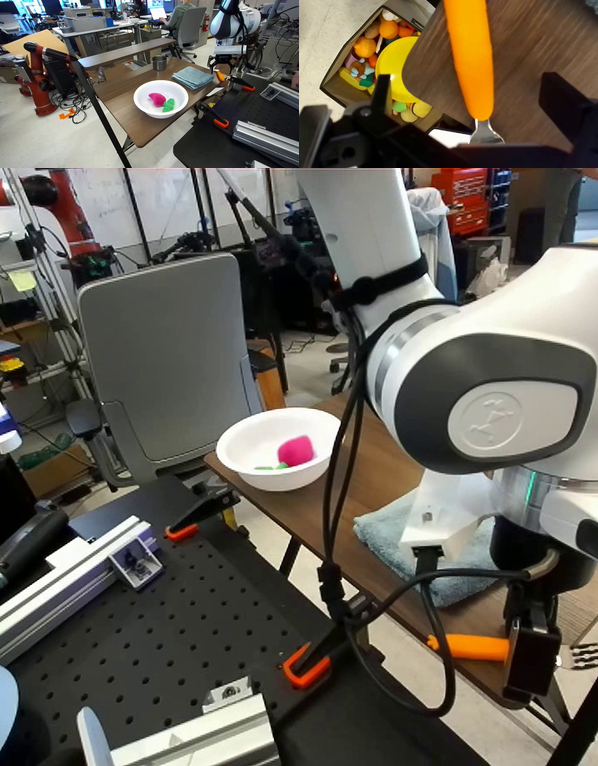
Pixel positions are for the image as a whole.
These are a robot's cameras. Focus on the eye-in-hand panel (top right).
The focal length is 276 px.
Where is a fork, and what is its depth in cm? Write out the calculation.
Pixel: (470, 39)
Endpoints: (451, 48), (490, 43)
Apparent size = sqrt((490 - 451)**2 + (48 - 43)**2) = 39 px
Actual size ~ 2.2 cm
Distance = focal length * actual size / apparent size = 276 * 2.2 / 39 = 15.6 cm
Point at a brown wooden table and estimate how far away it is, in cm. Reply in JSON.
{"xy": [520, 39], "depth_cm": 15.9}
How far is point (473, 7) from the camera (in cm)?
14.2
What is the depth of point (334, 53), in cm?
94.0
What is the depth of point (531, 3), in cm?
15.3
